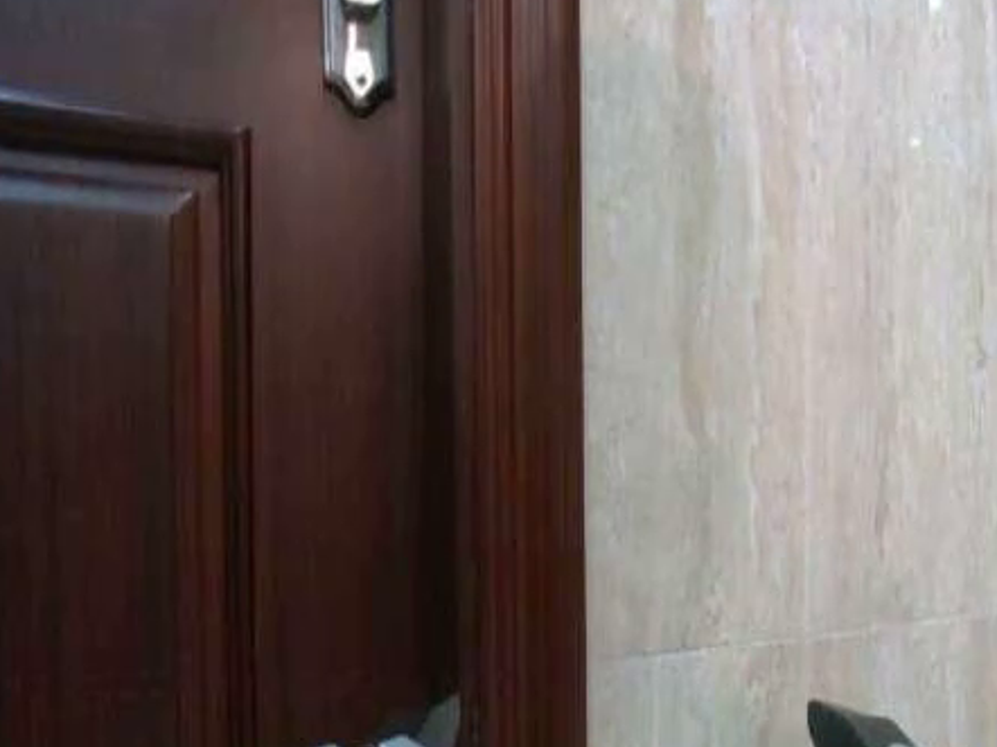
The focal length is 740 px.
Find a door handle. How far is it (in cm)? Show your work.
Pixel: (355, 44)
Edges: (323, 20), (391, 20)
Apparent size = 391 − 323 = 68 px
Physical size ≈ 4.5 cm
Depth = focal length × physical size / apparent size = 740 × 4.5 / 68 = 49.0 cm
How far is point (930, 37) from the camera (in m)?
0.582
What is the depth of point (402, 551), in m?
0.529
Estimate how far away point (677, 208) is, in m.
0.501
